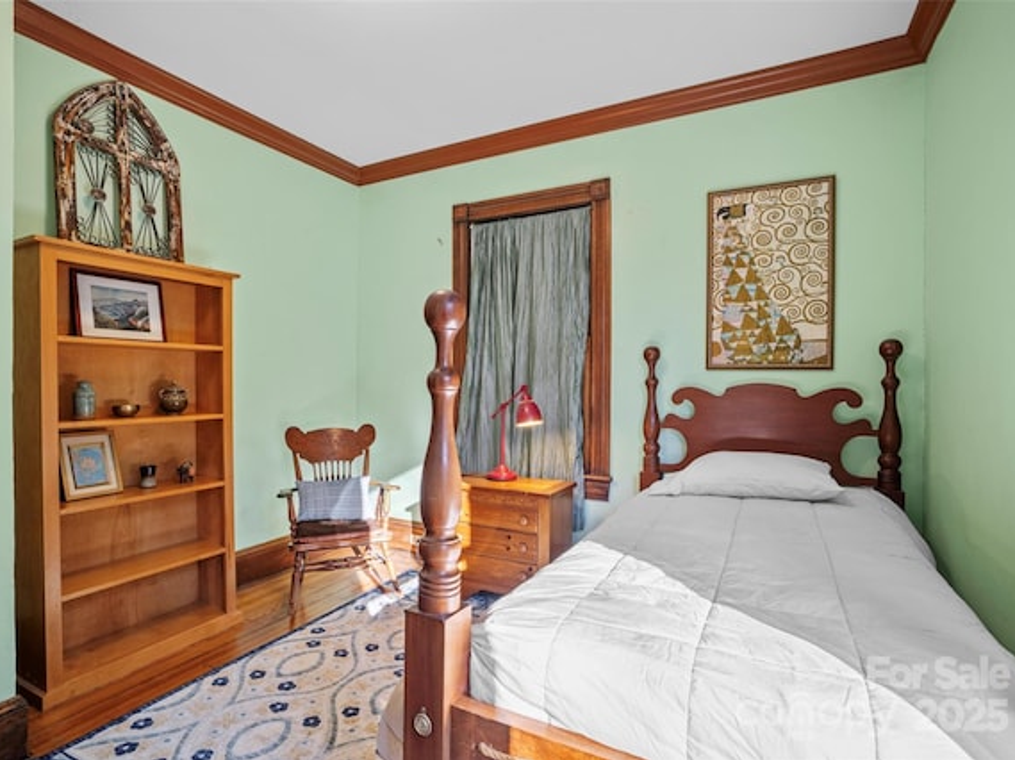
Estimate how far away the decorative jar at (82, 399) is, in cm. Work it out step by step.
Edge pixels: (82, 380), (84, 419)
Physical size ~ 16.2 cm
Size in pixels = sqrt((84 - 82)**2 + (419 - 380)**2) = 39 px
Focal length ~ 570 px
Depth = focal length * physical size / size in pixels = 570 * 16.2 / 39 = 236.8 cm
